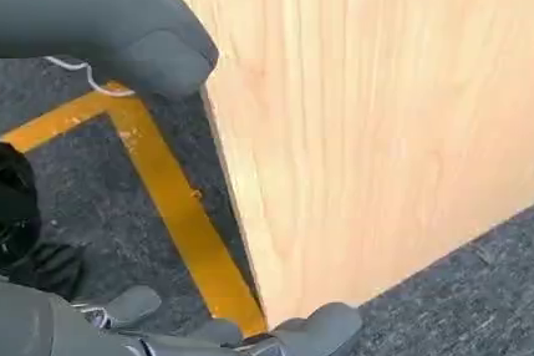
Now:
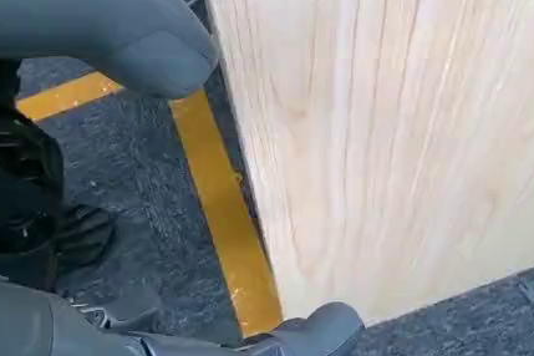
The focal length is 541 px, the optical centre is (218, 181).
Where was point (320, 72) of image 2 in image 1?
[273, 27]
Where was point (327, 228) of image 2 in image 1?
[296, 199]
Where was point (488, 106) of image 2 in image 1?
[420, 56]
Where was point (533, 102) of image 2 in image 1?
[457, 51]
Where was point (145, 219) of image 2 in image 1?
[111, 249]
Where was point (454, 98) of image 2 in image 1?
[391, 50]
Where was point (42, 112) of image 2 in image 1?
out of view
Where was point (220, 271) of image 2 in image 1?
[194, 286]
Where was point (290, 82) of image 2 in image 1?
[248, 39]
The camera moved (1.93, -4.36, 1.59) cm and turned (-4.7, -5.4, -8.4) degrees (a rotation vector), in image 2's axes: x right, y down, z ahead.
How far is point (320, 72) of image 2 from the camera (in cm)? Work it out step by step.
In image 1: (273, 27)
Lens distortion: small
Corrected for the turn = (273, 27) rotated by (4.7, 5.4, 8.4) degrees = (354, -11)
Disparity in y = -11 − 72 = -83 px
Pixels from centre = -11 − 181 = -192 px
Depth = (focal length × move down − pixels from centre × move ahead) / disparity = (541 × (-4.36) − (-192) × 1.59) / (-83) = (-2358.76 − (-305.28)) / (-83) = -2053.48 / (-83) = 24.7 cm
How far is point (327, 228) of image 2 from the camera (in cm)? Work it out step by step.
In image 1: (296, 199)
Lens distortion: small
Corrected for the turn = (296, 199) rotated by (4.7, 5.4, 8.4) degrees = (348, 170)
Disparity in y = 170 − 228 = -58 px
Pixels from centre = 170 − 181 = -11 px
Depth = (focal length × move down − pixels from centre × move ahead) / disparity = (541 × (-4.36) − (-11) × 1.59) / (-58) = (-2358.76 − (-17.49)) / (-58) = -2341.27 / (-58) = 40.4 cm
